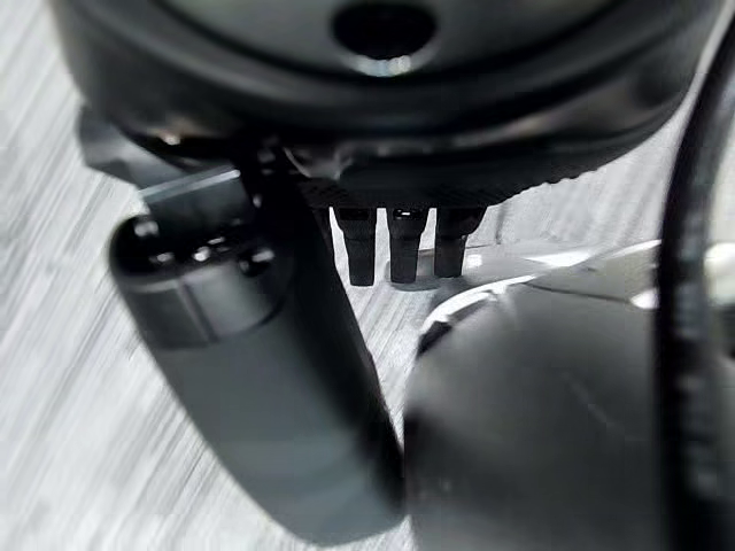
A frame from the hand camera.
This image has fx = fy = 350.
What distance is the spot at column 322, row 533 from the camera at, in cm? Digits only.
9.4
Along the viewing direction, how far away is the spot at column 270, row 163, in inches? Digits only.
2.7
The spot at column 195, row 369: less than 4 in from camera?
yes
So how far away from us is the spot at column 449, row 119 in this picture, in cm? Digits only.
6.8
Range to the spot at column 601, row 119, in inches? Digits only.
2.8
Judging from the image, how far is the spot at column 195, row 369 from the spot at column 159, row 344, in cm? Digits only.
0.9
